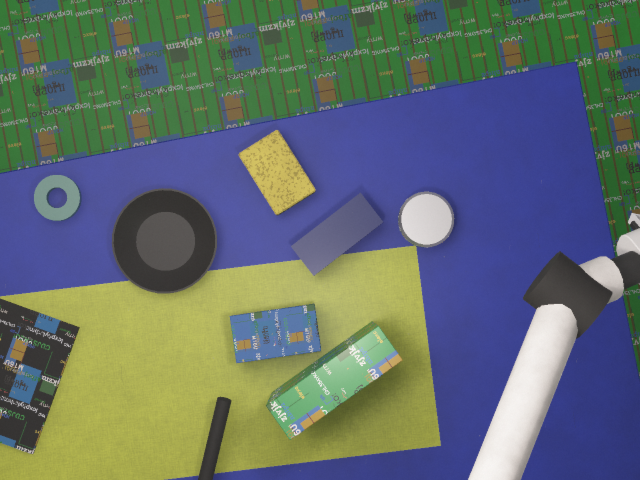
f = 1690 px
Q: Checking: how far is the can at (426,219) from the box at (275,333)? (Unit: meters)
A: 0.29
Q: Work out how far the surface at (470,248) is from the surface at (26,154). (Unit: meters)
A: 1.21
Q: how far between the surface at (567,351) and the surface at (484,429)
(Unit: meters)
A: 0.42
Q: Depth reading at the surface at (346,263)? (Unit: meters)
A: 2.61
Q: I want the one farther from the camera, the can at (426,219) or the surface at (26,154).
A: surface at (26,154)
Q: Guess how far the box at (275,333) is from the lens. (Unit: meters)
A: 2.54
